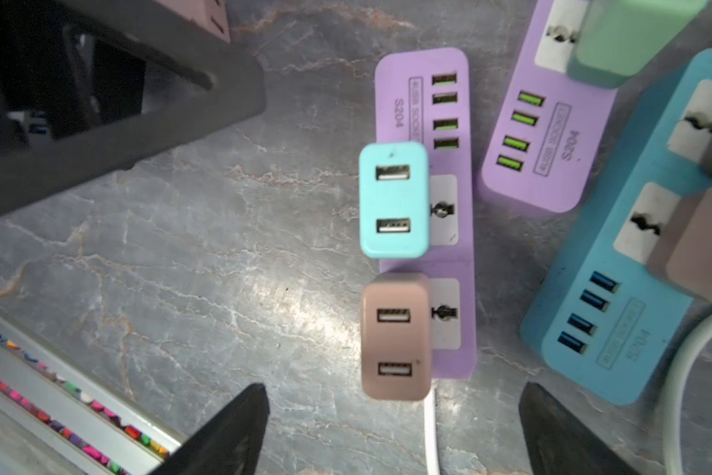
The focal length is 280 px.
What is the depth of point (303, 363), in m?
0.185
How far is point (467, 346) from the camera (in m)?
0.141
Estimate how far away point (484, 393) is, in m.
0.170
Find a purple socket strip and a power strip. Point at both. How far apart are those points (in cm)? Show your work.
Purple socket strip: at (418, 78), depth ~ 14.7 cm
Power strip: at (556, 110), depth ~ 13.7 cm
Gap across the image ~ 6.9 cm
Depth gap = 14.7 - 13.7 = 1.0 cm
Total distance = sqrt(gap across the image**2 + depth gap**2) = sqrt(6.9**2 + 1.0**2) = 7.0 cm
